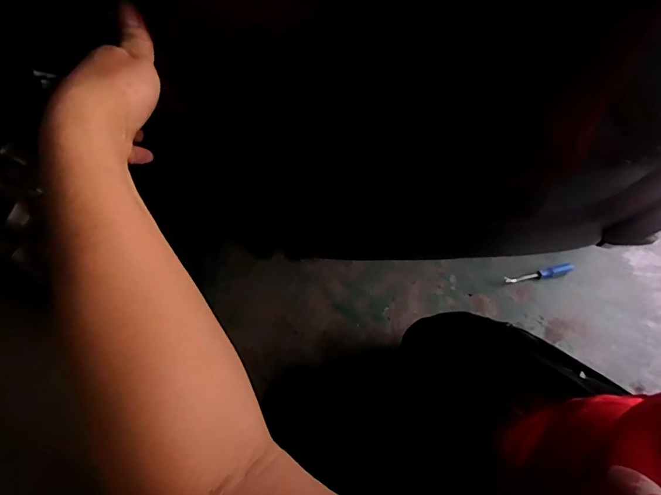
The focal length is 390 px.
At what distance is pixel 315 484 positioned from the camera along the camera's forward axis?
0.203 meters

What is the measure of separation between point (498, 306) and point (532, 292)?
115 mm

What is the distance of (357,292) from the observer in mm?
1000

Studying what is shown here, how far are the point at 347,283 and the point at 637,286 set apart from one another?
77.8 centimetres

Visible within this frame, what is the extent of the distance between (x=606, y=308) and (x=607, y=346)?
11.8 centimetres

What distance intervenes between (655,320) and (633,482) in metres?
1.004

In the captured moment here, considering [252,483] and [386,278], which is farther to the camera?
[386,278]

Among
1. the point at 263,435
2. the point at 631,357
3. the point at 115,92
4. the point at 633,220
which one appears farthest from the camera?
the point at 631,357

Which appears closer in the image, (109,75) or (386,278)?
(109,75)

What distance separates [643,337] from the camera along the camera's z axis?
3.080 ft

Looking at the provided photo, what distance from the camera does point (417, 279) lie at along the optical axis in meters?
1.036

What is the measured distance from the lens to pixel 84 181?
0.219 m

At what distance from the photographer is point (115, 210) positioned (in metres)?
0.227

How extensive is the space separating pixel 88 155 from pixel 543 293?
107.0 centimetres

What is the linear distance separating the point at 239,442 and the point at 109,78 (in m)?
0.233

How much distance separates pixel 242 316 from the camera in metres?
0.963

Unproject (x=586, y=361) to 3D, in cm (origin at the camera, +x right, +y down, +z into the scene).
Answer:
(58.6, 26.1, 89.9)

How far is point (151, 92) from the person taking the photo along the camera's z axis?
10.55 inches

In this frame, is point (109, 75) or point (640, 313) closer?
point (109, 75)

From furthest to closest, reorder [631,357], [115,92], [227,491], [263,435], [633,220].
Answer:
[631,357]
[633,220]
[115,92]
[263,435]
[227,491]

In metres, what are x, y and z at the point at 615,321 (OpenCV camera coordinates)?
(0.706, 0.184, 0.972)

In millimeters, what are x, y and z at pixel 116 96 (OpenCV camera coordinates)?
(-135, -96, 248)

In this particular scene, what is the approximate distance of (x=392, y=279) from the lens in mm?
1033
